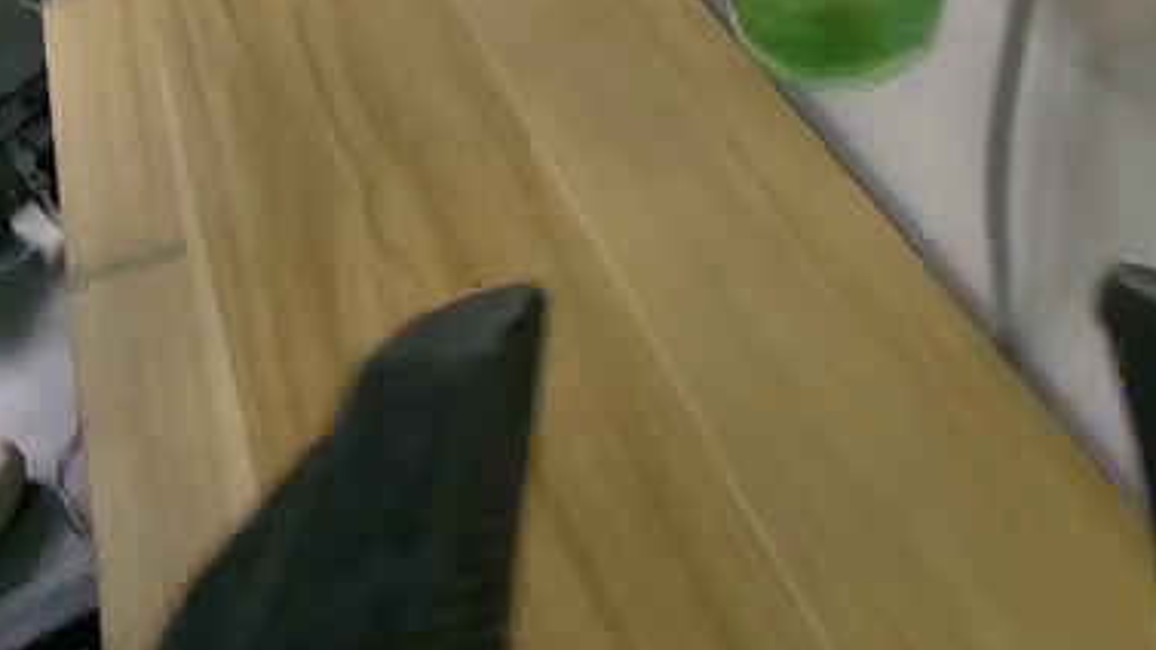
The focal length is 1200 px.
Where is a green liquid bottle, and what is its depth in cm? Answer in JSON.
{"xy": [853, 35], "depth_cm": 22.2}
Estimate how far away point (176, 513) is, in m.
0.40
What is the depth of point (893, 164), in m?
0.45
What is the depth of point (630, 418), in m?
0.41
